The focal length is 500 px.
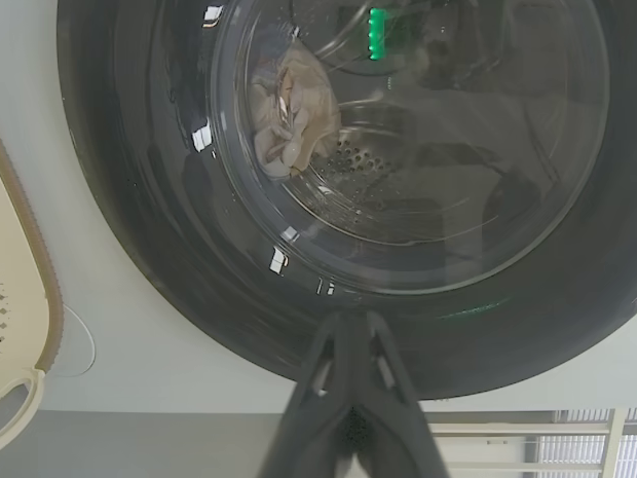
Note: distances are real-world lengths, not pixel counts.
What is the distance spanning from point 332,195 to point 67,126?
0.768 feet

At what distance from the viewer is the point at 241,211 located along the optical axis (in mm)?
464

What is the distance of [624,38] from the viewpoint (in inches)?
13.20

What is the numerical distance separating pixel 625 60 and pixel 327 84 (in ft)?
0.747

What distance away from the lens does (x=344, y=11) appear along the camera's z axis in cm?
40.7

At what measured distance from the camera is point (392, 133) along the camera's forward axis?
42.6 cm

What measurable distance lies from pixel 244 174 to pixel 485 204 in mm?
215

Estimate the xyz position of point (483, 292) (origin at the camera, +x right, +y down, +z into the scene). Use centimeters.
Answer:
(14.5, 4.7, 42.4)

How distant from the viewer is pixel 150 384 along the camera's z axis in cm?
54.0

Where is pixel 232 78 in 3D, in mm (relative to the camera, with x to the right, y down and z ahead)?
(-70, -134, 438)

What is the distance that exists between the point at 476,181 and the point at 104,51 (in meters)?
0.307

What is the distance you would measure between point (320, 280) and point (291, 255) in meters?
0.036

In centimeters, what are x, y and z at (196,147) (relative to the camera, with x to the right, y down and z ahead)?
(-10.0, -7.5, 43.4)

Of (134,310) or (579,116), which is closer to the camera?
(579,116)

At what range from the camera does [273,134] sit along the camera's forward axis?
0.455 meters

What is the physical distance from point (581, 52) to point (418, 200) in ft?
0.553

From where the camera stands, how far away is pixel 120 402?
558 millimetres

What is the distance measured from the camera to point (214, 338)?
1.499 ft

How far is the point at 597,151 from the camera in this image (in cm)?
37.0
